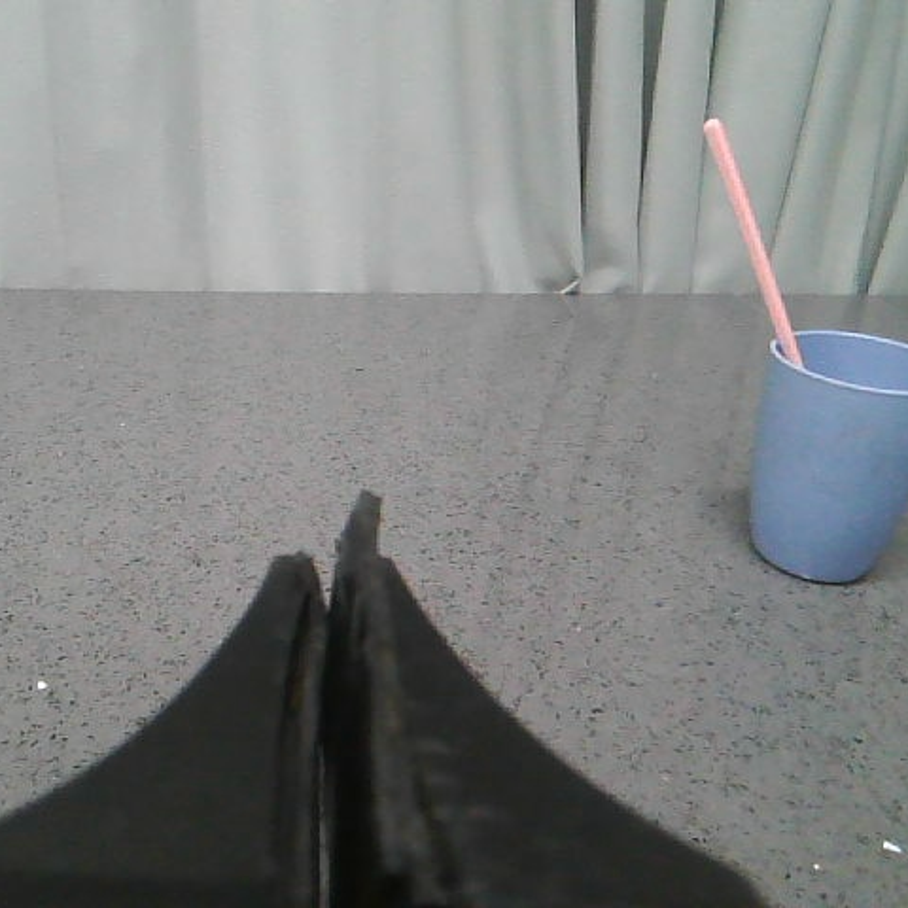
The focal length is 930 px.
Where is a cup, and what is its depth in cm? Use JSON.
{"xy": [852, 424], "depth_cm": 40.3}
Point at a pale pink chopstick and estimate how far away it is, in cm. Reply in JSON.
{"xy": [715, 137], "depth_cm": 42.9}
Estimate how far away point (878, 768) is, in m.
0.34
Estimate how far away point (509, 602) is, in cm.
42.6
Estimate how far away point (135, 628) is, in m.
0.40
